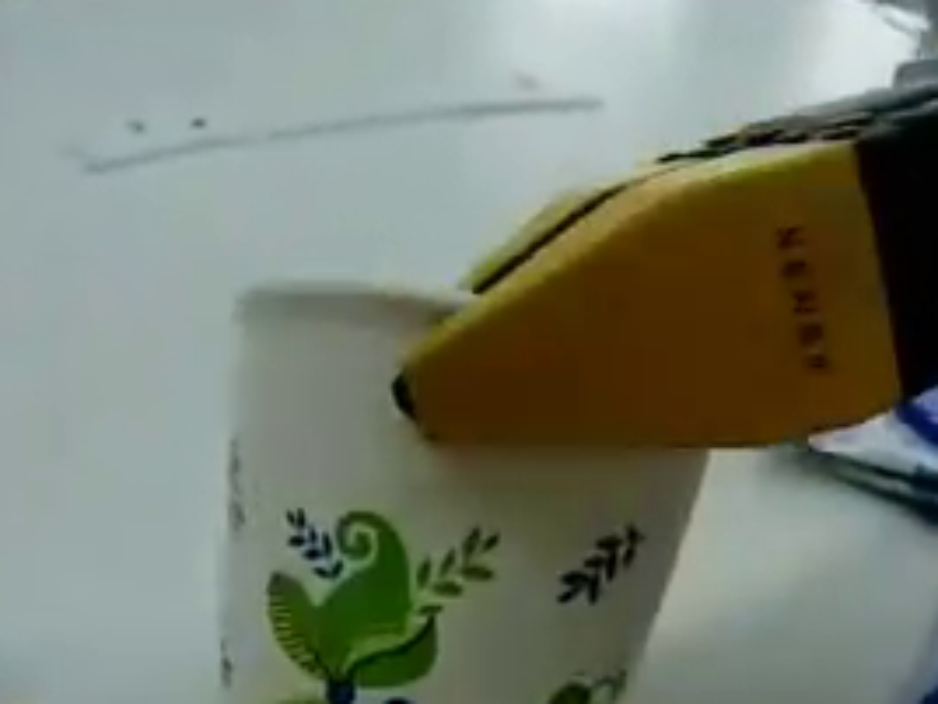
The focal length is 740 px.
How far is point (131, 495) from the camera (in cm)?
19.7
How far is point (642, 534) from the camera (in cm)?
8.3
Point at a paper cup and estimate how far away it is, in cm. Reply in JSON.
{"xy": [439, 614], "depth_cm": 8.1}
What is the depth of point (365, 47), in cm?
45.6
